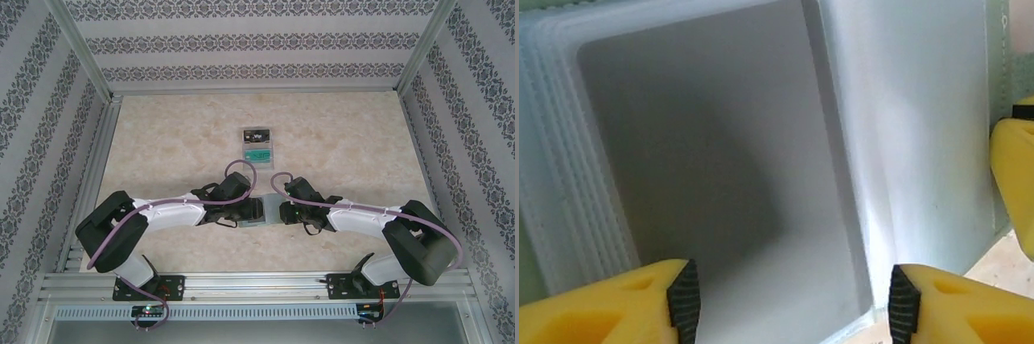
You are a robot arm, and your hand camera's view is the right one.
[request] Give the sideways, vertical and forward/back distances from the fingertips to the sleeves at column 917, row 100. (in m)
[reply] 0.035 m to the right, 0.018 m up and 0.051 m forward from the fingertips.
